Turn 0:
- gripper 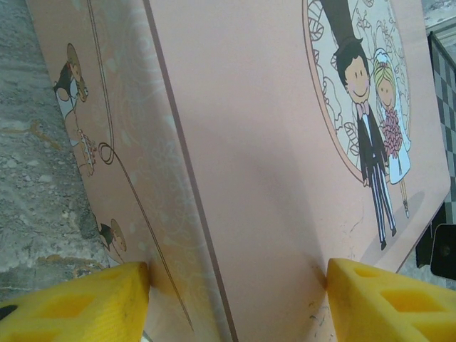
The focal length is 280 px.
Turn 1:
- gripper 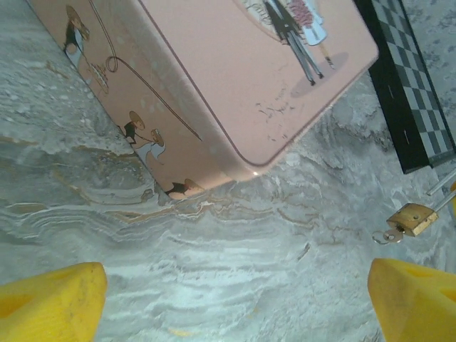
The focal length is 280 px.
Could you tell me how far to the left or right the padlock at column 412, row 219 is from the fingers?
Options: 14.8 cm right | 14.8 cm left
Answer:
14.8 cm right
